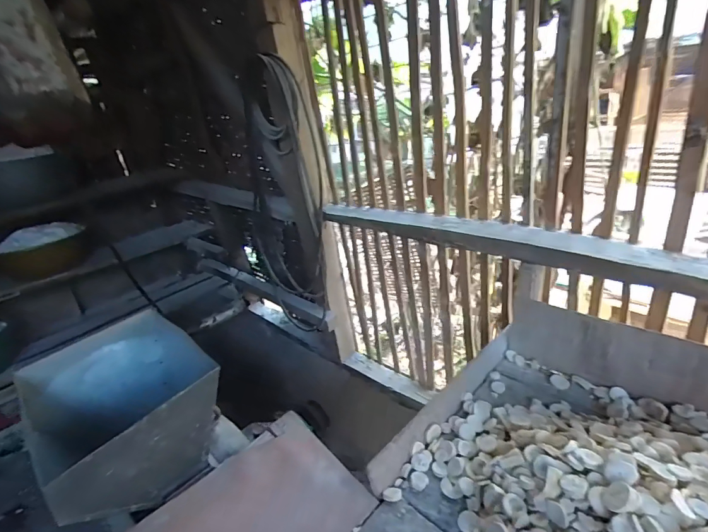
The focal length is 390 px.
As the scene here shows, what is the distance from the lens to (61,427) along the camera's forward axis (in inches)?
23.76

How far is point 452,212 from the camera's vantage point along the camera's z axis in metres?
1.009

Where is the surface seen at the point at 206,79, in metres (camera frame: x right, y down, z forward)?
(-0.535, -0.672, 1.399)

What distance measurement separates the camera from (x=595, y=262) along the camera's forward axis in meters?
0.758

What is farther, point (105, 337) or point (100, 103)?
point (100, 103)

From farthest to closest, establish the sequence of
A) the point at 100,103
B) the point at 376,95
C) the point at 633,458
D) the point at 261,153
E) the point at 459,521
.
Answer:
1. the point at 100,103
2. the point at 261,153
3. the point at 376,95
4. the point at 459,521
5. the point at 633,458

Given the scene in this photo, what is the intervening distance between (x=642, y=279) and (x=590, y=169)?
0.446 m

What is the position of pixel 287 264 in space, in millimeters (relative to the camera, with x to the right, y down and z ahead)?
(-266, -6, 1547)

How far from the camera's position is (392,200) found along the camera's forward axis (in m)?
1.128

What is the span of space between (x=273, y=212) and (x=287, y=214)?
0.054 m

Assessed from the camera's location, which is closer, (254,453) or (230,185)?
(254,453)

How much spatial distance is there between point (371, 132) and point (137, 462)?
906 mm

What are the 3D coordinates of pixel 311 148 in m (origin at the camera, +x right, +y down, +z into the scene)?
(-0.122, -0.335, 1.108)

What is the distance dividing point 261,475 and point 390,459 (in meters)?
0.215

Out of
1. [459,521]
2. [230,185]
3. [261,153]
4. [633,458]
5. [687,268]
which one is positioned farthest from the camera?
[230,185]

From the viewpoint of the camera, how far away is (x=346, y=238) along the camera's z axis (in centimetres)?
130.0

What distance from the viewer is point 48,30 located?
712 mm

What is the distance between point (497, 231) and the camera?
34.53 inches

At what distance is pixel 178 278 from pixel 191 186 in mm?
679

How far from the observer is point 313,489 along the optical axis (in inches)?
24.96

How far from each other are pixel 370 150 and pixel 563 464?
2.804 feet

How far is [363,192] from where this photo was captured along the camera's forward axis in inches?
46.29

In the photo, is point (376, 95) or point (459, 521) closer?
point (459, 521)
